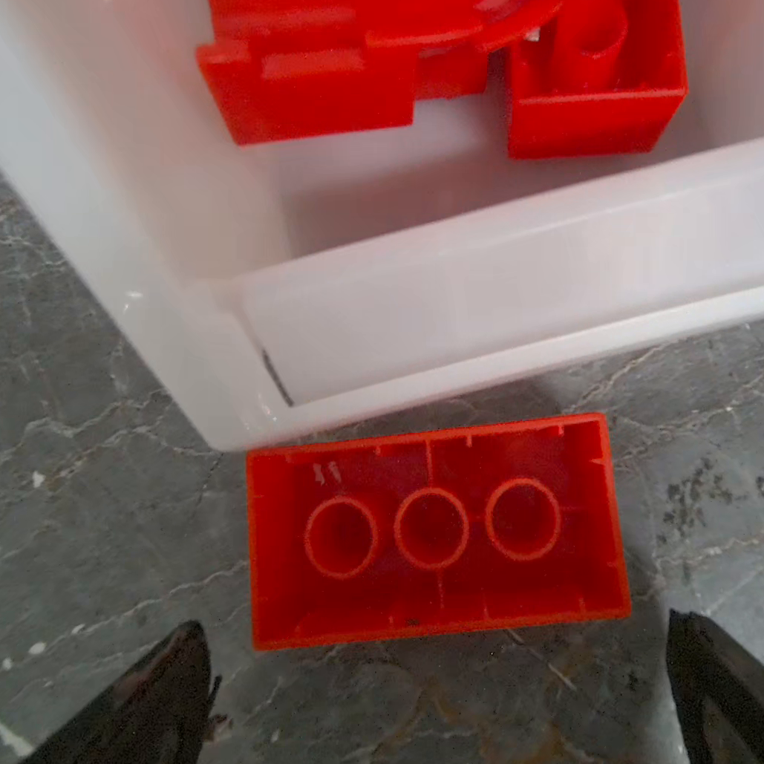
Prompt: Report fingertip-to-white containers at (581, 275) range.
Response: 7.1 centimetres

